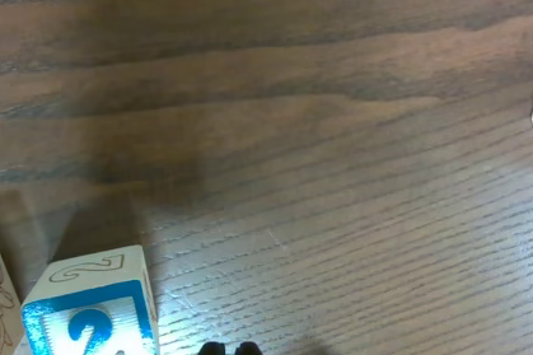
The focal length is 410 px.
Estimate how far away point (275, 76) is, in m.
0.128
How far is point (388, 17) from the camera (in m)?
0.130
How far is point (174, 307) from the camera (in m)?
0.138
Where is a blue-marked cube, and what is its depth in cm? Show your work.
Location: (89, 309)
Edges: (29, 338), (154, 311)
Size in pixels = sqrt((154 - 29)^2 + (338 - 311)^2) = 128 px
Physical size ≈ 3.0 cm
Depth = focal length * physical size / size in pixels = 410 * 3.0 / 128 = 9.6 cm
